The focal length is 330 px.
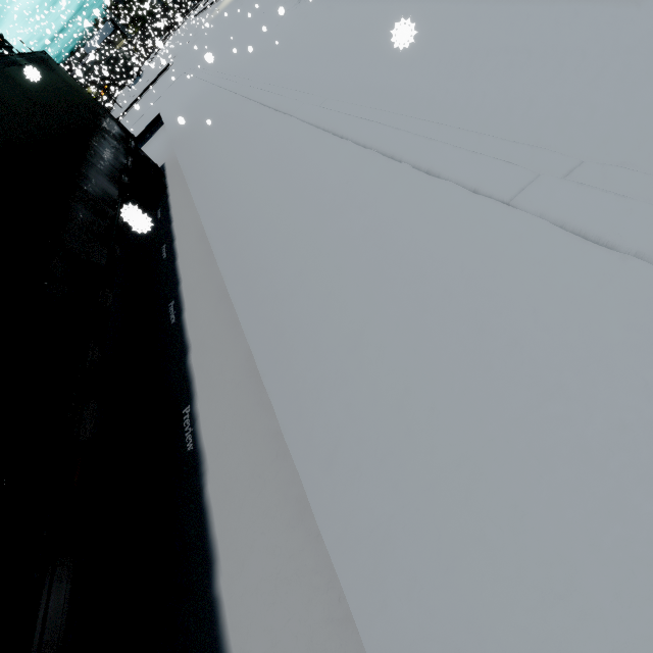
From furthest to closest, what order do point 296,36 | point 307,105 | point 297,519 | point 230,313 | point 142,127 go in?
point 142,127 > point 296,36 > point 307,105 > point 230,313 > point 297,519

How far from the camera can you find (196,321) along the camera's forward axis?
5.18 meters

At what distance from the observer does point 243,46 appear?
14.5m

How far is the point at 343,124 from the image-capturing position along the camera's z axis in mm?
4656

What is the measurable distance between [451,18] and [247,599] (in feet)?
26.1

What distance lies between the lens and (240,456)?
11.0 feet

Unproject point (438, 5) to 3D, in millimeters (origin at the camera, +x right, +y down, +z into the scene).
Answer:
(1942, -5578, 5676)

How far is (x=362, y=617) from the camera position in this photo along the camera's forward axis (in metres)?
1.74

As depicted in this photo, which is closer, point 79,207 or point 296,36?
point 79,207

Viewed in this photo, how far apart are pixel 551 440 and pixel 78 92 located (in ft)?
45.1

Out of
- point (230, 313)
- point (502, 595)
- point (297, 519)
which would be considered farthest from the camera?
point (230, 313)

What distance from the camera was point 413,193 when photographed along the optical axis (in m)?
3.19

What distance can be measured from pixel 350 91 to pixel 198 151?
4.64 m

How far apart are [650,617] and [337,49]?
31.9 feet

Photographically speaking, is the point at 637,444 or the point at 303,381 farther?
the point at 303,381

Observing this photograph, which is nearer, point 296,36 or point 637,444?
point 637,444

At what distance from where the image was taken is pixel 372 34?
6.71 metres

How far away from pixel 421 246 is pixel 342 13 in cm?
958

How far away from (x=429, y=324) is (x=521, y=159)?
6.14 ft

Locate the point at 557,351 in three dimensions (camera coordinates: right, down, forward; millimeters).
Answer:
(1320, 143, 1864)

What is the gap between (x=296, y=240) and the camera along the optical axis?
3.90 m

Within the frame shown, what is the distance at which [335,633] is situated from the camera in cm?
218

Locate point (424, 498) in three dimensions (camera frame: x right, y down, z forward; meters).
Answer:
(0.56, 0.98, 1.86)
